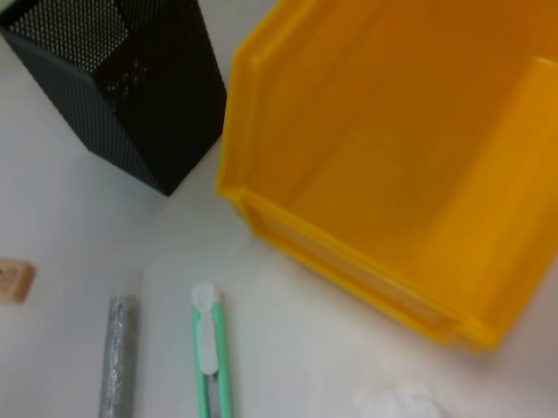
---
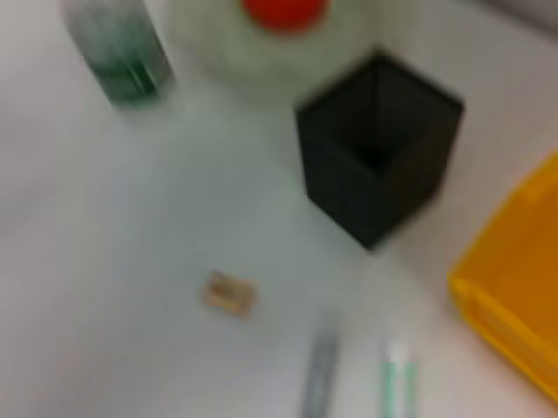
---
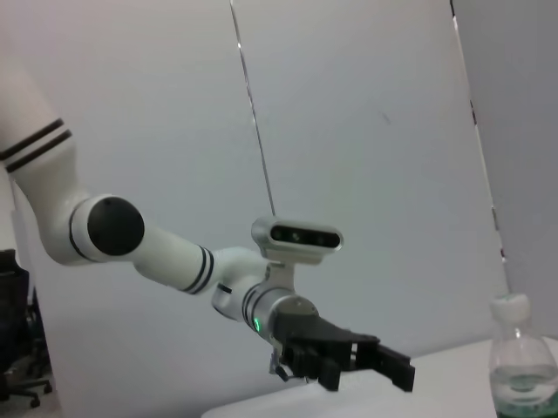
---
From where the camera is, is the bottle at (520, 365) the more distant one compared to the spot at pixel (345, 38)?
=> no
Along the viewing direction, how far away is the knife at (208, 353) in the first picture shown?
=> about 26.5 cm
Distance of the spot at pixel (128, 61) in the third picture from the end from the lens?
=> about 25.2 cm
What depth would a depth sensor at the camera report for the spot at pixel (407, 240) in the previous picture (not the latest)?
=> about 38.5 cm
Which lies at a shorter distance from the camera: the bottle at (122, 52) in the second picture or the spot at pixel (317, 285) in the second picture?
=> the spot at pixel (317, 285) in the second picture
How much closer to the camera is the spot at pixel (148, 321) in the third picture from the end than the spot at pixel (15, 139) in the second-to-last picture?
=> 20.5 cm
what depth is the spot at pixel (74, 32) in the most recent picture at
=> about 85.9 cm
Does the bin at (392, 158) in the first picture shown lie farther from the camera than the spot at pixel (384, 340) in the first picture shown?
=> yes
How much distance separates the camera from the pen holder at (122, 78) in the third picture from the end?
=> about 25.4 cm
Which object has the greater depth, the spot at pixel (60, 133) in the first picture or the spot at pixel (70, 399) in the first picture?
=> the spot at pixel (60, 133) in the first picture
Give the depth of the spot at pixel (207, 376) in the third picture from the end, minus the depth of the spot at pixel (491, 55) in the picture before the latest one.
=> -21.4 cm
